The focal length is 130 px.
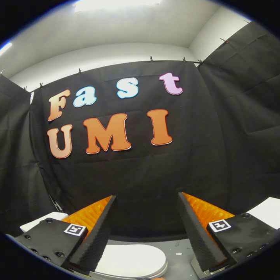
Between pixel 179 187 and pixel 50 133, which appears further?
pixel 50 133

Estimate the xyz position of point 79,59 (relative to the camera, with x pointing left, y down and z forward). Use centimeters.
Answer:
(96.9, -145.1, 144.4)

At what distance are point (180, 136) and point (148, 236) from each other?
1.22 meters

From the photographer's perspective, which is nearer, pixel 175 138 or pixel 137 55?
pixel 175 138

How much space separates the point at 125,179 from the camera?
1027 mm

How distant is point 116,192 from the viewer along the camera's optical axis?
1.02 metres

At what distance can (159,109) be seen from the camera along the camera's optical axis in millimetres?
1149

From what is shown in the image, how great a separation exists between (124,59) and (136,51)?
28.5 cm

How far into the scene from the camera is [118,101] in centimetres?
117.1

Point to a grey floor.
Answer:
[179,255]

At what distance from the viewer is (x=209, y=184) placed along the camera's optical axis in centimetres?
97.0

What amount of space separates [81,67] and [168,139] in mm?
1625

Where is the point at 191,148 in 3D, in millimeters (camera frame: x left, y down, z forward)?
(-450, 82, 1059)

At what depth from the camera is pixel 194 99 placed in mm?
1178

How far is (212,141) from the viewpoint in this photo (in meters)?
1.06

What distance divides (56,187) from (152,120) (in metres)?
1.29

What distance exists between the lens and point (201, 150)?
104.8cm

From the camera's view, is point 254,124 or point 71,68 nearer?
point 254,124
